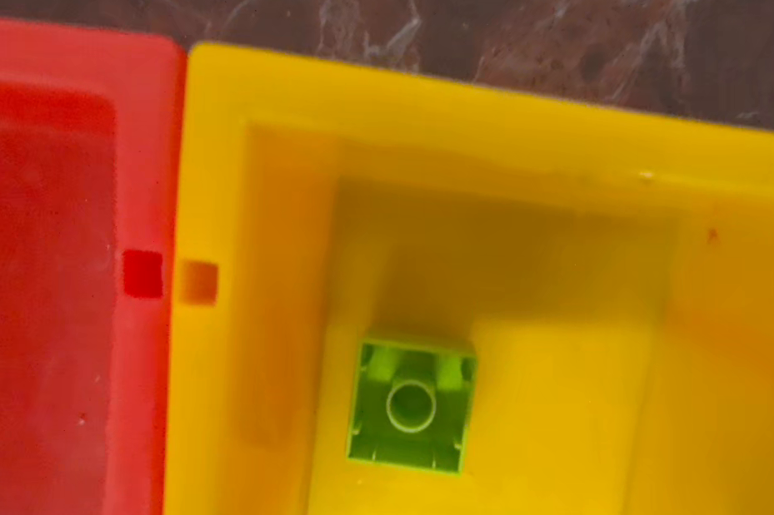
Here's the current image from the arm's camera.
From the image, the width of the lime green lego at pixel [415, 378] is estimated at 3.0cm.
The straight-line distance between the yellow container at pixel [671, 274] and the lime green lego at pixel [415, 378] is 7.9cm.
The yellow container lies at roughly 16.1cm from the camera.
